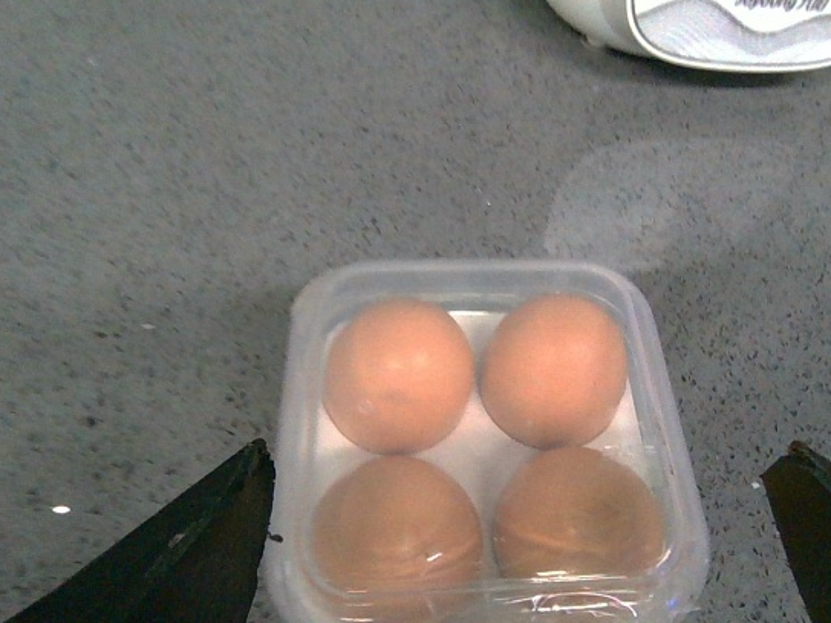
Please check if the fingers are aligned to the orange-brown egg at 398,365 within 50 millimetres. Yes.
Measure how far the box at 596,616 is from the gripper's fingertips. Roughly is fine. Around 48 millimetres.
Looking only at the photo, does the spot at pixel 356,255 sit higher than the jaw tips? Yes.
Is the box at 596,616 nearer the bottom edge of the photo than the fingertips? Yes.
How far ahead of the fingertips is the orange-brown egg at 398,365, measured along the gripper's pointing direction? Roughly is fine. Around 46 millimetres.
